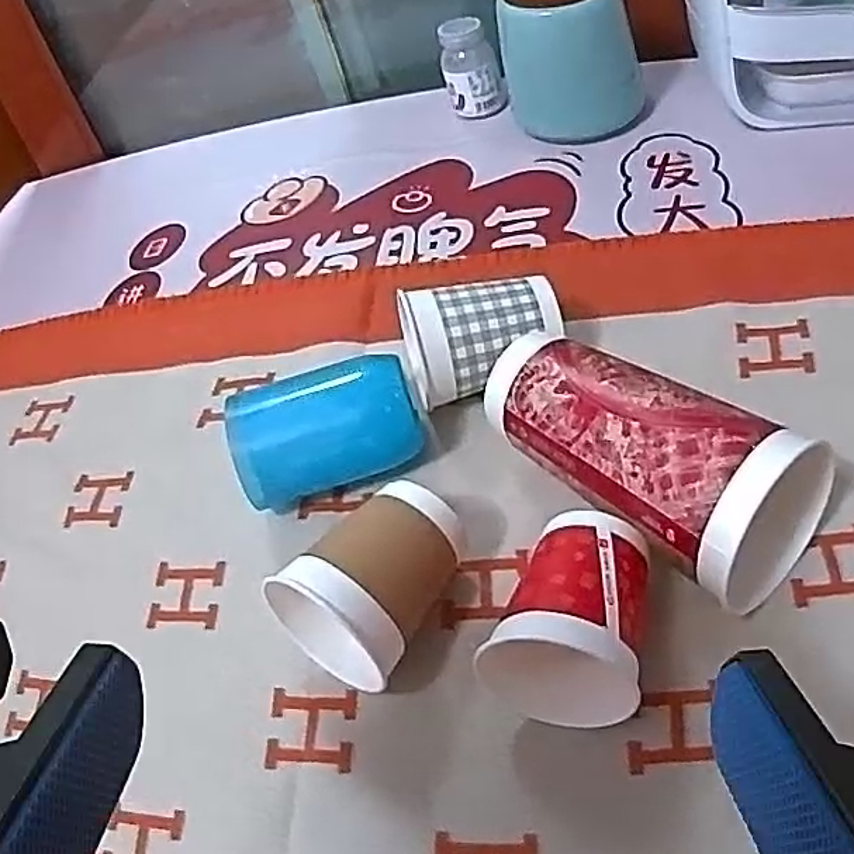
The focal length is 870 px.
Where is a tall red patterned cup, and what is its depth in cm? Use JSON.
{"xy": [705, 474], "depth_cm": 36.0}
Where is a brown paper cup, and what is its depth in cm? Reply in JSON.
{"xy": [353, 595], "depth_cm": 38.5}
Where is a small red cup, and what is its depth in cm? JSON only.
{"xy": [564, 646], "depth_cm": 33.9}
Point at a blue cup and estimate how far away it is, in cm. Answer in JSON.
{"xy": [336, 424], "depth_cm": 47.6}
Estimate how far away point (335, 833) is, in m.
0.378
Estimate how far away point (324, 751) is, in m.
0.407
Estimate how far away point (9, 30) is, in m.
0.814
